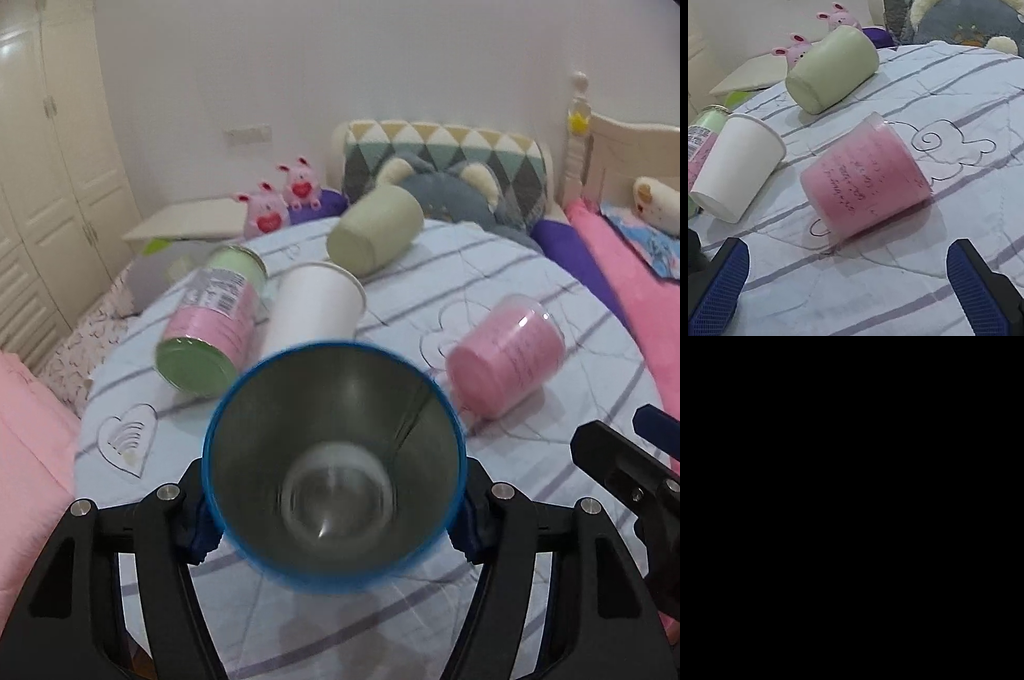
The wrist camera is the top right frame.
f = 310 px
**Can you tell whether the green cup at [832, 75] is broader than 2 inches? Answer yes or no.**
yes

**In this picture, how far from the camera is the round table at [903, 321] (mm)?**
152

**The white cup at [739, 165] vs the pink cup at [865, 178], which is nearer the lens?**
pink cup

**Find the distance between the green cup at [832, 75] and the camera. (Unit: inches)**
13.8

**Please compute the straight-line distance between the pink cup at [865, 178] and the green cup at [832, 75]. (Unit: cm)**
20.2

